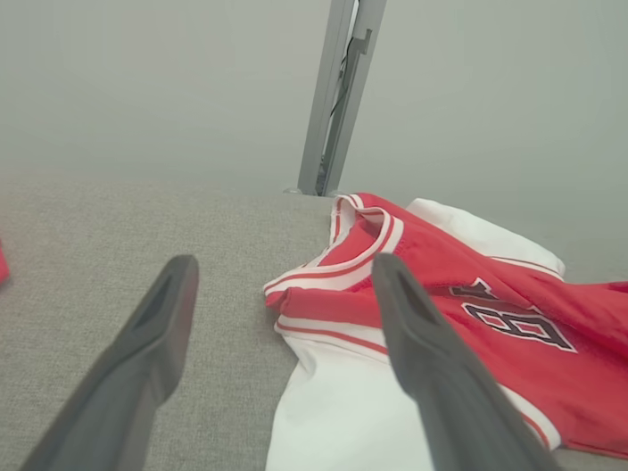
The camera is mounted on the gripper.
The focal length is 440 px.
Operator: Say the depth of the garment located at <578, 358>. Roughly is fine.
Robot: Approximately 0.28 m
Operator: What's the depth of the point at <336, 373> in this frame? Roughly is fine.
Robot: Approximately 0.23 m
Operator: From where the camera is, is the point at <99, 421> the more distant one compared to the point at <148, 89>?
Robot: No
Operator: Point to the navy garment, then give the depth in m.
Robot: No navy garment in view
